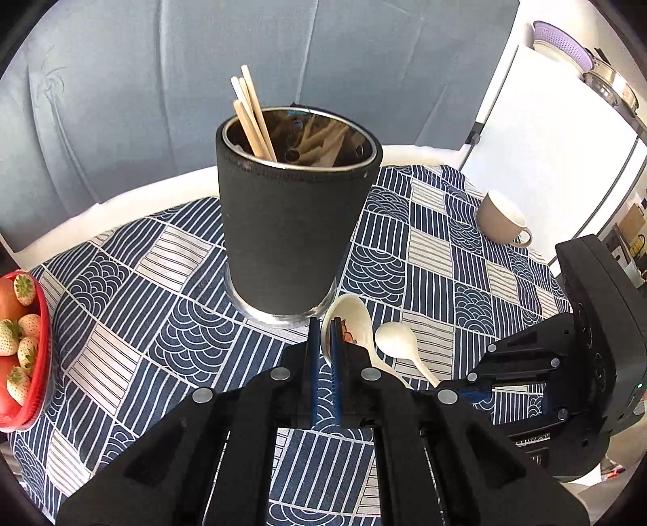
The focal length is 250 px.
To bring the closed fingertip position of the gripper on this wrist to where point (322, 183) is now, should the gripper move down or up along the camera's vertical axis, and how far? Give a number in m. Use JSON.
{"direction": "up", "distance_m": 0.073}

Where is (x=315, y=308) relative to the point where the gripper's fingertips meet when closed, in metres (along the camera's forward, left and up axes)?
(0.106, 0.007, -0.008)

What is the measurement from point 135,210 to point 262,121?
26.5 centimetres

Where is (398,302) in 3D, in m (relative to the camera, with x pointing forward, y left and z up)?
(0.274, -0.087, -0.044)

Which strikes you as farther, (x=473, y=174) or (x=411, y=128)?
(x=473, y=174)

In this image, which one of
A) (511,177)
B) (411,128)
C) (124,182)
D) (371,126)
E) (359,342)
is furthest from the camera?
(511,177)

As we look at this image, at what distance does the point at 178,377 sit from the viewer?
176 mm

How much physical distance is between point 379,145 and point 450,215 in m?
0.325

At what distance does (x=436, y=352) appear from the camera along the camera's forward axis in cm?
24.1

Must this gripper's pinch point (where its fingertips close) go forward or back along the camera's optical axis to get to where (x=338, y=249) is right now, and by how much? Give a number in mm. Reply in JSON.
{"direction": "forward", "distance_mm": 49}

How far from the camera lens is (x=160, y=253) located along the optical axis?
24.6 centimetres

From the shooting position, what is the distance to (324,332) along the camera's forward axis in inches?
5.28

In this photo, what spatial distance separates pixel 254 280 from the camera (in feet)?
0.613

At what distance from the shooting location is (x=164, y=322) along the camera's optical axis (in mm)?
203

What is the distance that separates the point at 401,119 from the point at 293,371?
54.7 cm

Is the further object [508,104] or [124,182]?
[508,104]

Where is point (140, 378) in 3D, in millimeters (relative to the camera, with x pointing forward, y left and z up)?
(163, 165, -105)

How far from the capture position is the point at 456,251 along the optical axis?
35.1cm

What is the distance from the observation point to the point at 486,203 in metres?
0.372

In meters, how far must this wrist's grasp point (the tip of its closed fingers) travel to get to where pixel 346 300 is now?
0.024

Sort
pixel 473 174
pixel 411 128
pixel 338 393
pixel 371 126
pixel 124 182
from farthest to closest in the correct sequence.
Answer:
1. pixel 473 174
2. pixel 411 128
3. pixel 371 126
4. pixel 124 182
5. pixel 338 393

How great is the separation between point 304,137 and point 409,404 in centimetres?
19.5

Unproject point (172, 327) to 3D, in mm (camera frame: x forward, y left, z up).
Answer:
(203, 144, -62)

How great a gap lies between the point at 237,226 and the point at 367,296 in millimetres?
168

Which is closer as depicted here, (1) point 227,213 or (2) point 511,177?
(1) point 227,213

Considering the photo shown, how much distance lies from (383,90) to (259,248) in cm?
41.2

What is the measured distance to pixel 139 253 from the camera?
238 millimetres
